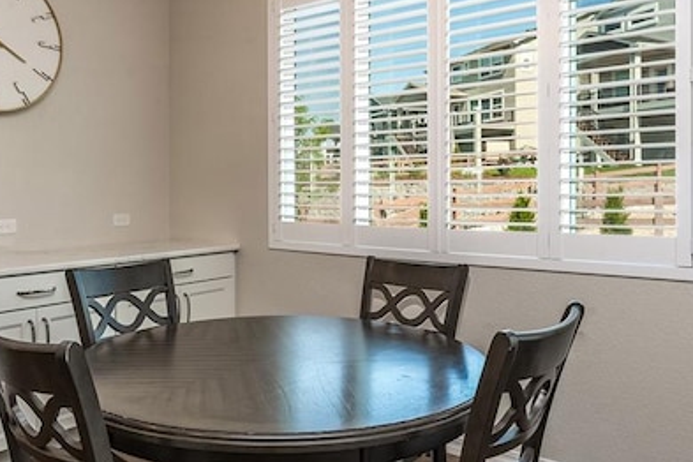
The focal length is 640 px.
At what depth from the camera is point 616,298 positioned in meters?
2.76

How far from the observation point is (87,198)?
386 cm

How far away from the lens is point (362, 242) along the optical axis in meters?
3.45

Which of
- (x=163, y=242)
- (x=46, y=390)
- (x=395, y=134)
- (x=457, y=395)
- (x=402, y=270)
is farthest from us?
(x=163, y=242)

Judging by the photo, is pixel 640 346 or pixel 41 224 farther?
pixel 41 224

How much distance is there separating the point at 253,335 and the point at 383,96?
1626 mm

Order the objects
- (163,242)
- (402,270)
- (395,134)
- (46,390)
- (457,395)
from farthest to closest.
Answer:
(163,242)
(395,134)
(402,270)
(457,395)
(46,390)

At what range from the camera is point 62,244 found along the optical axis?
12.2 ft

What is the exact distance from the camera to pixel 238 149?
398 centimetres

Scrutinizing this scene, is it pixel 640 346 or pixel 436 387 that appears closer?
pixel 436 387

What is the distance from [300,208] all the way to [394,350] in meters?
1.77

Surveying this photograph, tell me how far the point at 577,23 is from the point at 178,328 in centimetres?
205

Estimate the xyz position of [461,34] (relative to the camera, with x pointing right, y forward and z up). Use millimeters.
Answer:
(536, 3062, 934)

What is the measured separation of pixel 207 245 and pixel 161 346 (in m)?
1.90

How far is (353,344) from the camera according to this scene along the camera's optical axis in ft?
6.96

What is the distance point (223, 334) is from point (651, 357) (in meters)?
1.70

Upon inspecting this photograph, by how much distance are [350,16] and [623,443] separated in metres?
2.37

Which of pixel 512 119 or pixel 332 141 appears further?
pixel 332 141

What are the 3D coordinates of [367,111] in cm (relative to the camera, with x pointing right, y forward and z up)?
(11, 340, 63)

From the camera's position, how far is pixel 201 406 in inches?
60.3

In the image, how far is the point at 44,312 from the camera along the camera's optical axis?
9.75 ft

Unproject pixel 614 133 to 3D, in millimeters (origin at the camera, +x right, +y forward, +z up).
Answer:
(1070, 2693, 400)

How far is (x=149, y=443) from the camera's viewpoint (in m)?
1.42
